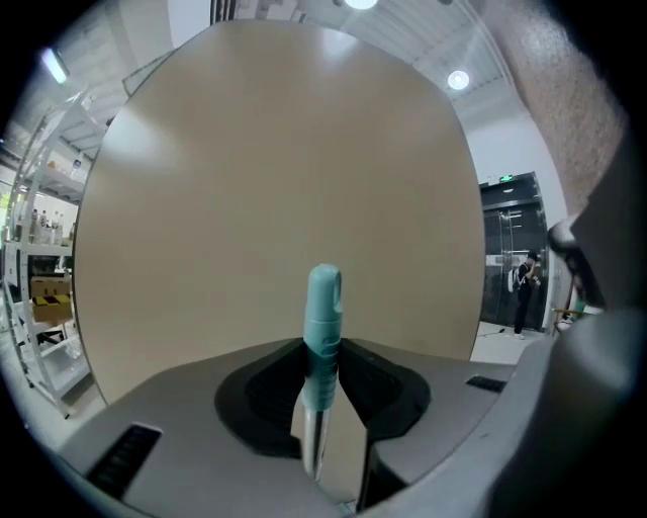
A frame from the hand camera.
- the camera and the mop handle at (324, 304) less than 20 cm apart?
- Yes
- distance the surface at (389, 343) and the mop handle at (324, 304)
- 17.7 cm
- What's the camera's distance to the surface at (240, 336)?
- 13.9 cm
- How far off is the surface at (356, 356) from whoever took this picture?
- 7.5 cm
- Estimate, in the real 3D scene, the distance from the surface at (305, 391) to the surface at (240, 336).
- 8.9 cm
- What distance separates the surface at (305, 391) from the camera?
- 9.6 cm
